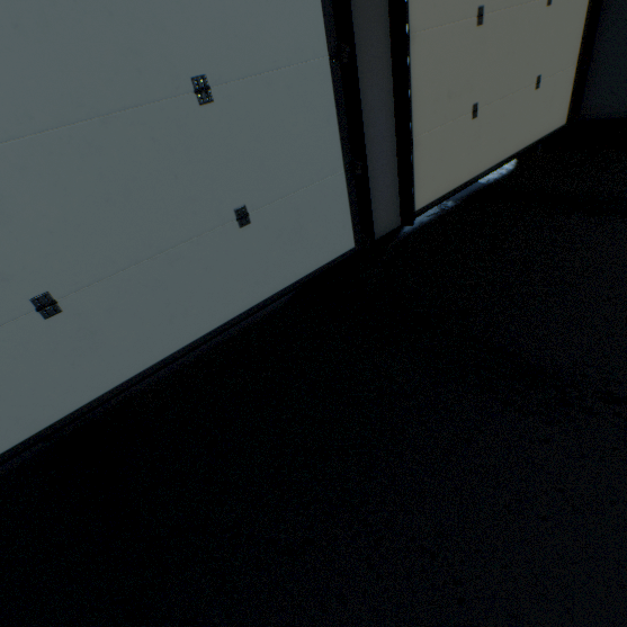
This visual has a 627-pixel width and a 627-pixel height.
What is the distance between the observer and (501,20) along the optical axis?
8.28 ft

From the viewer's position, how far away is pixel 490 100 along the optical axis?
273cm

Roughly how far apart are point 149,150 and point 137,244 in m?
0.37

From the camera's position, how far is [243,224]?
1.77 meters

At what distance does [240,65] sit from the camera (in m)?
1.53

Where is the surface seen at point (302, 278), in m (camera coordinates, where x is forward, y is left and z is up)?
(2.12, 0.07, 0.20)

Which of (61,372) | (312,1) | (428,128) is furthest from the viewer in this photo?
(428,128)

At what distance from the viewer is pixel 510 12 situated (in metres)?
2.56

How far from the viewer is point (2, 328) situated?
1268 mm

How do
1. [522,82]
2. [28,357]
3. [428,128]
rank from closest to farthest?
[28,357] → [428,128] → [522,82]

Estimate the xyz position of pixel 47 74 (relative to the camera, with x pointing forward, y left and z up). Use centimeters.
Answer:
(116, 85, 76)

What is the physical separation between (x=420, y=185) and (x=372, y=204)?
0.46 m

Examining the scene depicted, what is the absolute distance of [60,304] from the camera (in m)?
1.36

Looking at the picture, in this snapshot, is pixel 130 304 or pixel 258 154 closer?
pixel 130 304

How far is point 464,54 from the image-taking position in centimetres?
240

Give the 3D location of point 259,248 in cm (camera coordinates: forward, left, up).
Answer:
(187, 28, 33)

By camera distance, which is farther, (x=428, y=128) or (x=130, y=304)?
(x=428, y=128)

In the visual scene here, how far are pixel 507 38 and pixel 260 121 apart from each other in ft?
6.88

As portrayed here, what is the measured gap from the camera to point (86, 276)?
4.57 feet

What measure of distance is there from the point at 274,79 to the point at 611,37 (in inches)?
141

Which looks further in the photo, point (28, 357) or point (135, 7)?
point (28, 357)

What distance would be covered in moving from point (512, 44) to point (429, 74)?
3.12ft

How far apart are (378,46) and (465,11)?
2.45 feet
